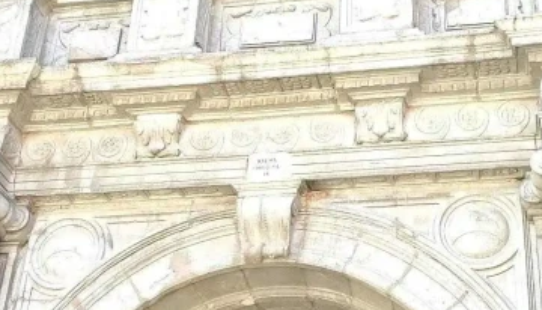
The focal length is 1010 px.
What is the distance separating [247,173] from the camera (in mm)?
6286

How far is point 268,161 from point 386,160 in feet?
2.41

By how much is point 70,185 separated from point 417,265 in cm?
232

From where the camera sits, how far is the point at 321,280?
6.26m

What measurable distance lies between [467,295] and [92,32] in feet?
10.8

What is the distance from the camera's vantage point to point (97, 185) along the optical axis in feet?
21.5

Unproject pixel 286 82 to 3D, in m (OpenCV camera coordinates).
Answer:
(0.10, -0.46, 6.31)

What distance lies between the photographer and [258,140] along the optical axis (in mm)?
6441

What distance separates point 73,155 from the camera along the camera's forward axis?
22.1 ft

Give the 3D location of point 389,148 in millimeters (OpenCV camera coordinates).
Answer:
(722, -42, 6156)

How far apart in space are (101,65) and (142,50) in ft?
1.20

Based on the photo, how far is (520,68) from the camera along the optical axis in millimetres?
6053

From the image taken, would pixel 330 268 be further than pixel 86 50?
No

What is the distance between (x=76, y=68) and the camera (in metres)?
6.55

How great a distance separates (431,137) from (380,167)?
1.21ft

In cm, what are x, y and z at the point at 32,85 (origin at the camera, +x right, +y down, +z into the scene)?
(-156, -46, 666)

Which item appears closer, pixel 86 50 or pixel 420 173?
pixel 420 173

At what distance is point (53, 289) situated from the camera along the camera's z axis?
21.1 ft

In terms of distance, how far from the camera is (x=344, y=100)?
20.7 ft

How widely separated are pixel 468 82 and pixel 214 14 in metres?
1.91
